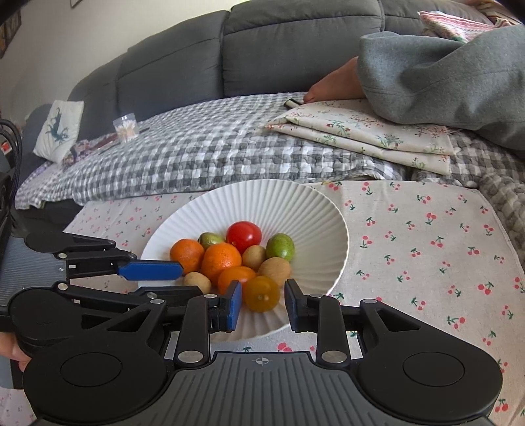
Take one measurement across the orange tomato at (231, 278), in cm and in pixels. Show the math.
True span ≈ 3.4 cm
Edge pixels: (217, 283), (254, 272)
Span in the image = √((254 - 217)² + (283 - 272)²) = 39 px
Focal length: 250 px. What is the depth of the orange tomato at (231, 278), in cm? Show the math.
Depth = focal length · true span / span in the image = 250 · 3.4 / 39 = 21.8 cm
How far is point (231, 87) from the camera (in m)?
0.792
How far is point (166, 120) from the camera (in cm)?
73.9
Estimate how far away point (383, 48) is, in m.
0.298
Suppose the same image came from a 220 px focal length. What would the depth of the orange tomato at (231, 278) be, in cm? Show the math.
Depth = focal length · true span / span in the image = 220 · 3.4 / 39 = 19.2 cm
